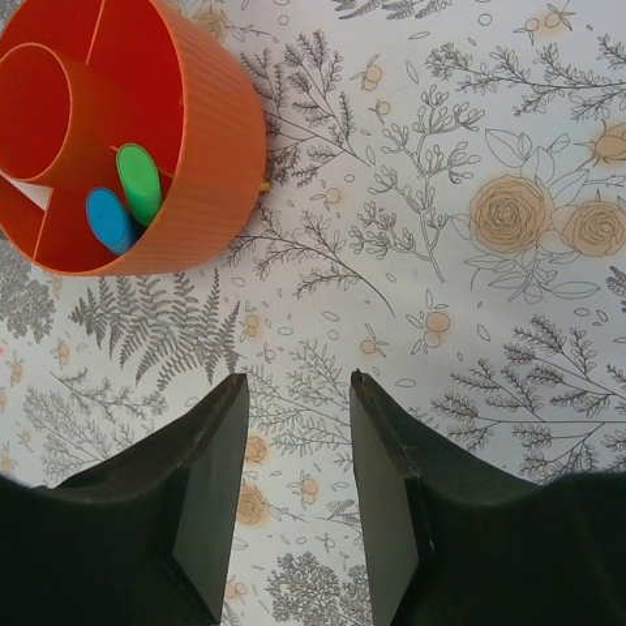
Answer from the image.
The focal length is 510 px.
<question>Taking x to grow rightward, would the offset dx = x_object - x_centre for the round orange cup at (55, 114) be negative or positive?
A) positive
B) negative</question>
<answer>B</answer>
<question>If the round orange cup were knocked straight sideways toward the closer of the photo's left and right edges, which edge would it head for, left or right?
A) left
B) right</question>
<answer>A</answer>
